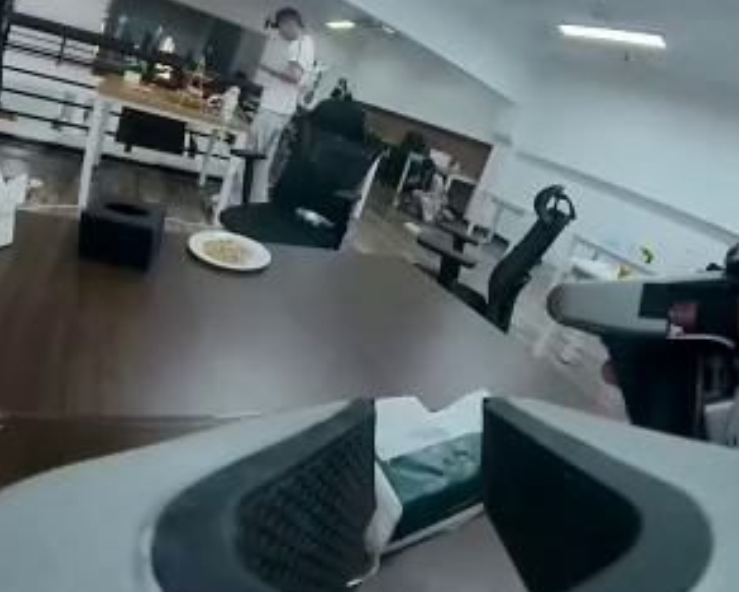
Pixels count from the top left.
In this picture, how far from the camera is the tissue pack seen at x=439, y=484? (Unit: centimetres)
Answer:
30.6 centimetres
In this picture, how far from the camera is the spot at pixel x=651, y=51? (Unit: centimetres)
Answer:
315.8 centimetres
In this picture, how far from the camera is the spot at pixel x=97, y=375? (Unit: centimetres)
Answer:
37.1 centimetres
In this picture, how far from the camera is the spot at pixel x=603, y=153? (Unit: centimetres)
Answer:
396.1 centimetres
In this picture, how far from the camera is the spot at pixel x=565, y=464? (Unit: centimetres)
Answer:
7.0 centimetres
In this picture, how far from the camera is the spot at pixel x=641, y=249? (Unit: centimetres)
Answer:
377.7 centimetres
